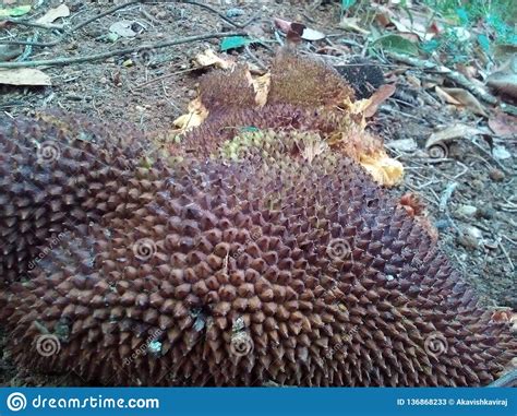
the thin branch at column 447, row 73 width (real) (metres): 0.01
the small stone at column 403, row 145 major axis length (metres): 0.04
